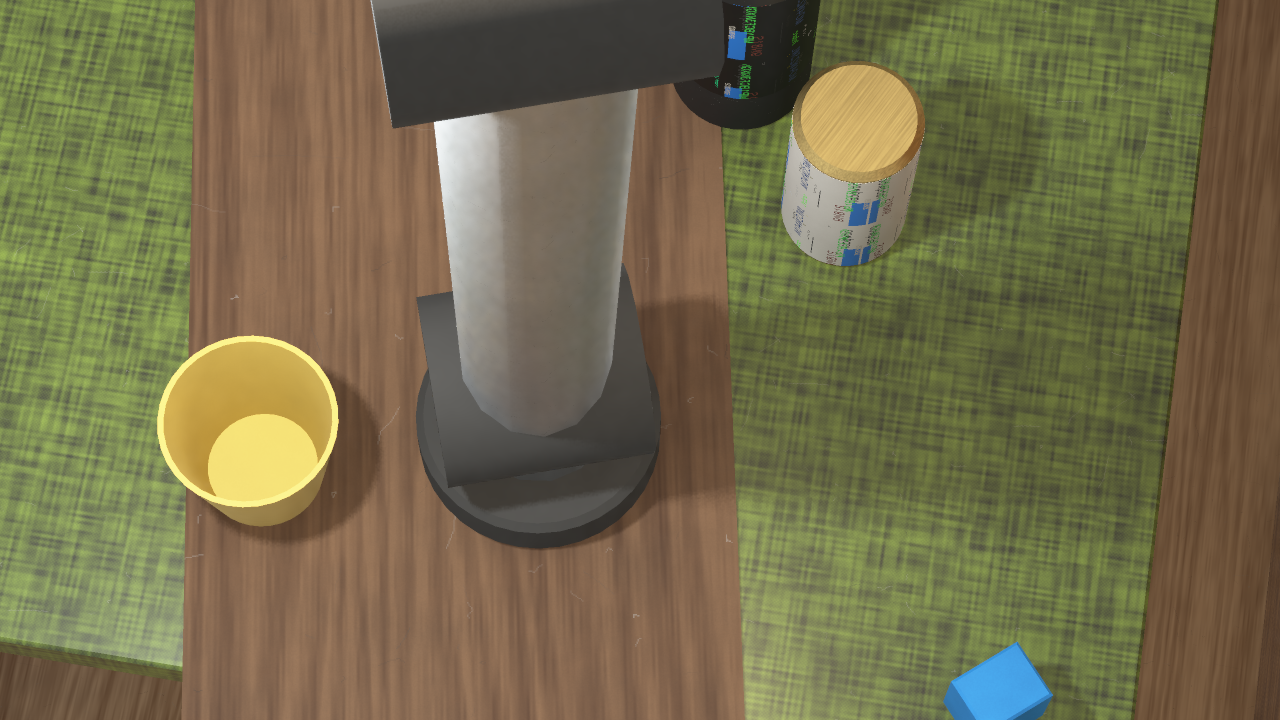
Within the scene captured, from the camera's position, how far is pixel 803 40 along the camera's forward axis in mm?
1677

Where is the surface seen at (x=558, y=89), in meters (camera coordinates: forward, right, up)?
(0.993, -0.025, 0.082)

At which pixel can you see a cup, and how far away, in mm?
(250, 428), 1687 mm

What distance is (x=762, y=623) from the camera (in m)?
1.661

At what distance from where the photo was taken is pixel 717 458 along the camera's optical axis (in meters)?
1.688

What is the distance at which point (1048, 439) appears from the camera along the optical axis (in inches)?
66.72

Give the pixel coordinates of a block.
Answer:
(999, 689)

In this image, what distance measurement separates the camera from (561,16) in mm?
969

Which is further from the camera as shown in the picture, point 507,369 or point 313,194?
point 313,194

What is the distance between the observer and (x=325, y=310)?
1.713 meters

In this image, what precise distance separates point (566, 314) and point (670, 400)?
14.45 inches

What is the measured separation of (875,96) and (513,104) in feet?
2.109

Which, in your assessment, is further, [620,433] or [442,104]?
[620,433]

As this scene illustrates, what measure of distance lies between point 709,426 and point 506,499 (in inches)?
4.73

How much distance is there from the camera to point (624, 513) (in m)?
1.672

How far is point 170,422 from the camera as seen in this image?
1.622m

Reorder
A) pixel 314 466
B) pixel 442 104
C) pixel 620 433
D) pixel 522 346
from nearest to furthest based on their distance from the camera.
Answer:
pixel 442 104 → pixel 522 346 → pixel 620 433 → pixel 314 466

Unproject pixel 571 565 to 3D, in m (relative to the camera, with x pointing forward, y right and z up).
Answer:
(1.668, -0.035, -0.105)

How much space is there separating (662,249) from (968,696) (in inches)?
11.63
